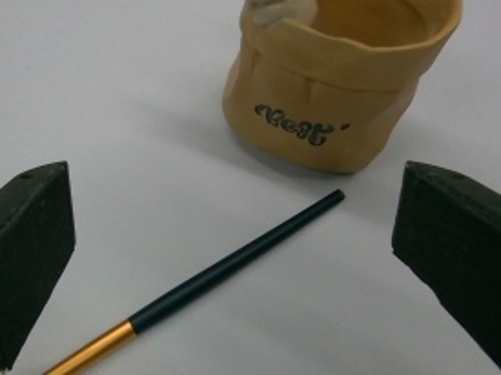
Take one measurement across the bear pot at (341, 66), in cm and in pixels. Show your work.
Physical span ~ 7.2 cm
Edge pixels: (237, 55), (438, 55)
Span in pixels = 438 - 237 = 201 px
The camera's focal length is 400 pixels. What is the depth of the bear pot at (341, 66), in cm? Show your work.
Distance from the camera = focal length * physical span / span in pixels = 400 * 7.2 / 201 = 14.3 cm
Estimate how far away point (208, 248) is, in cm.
17.0
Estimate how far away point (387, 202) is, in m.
0.179
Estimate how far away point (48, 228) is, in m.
0.083
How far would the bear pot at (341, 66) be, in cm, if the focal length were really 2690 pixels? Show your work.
Distance from the camera = focal length * physical span / span in pixels = 2690 * 7.2 / 201 = 96.4 cm
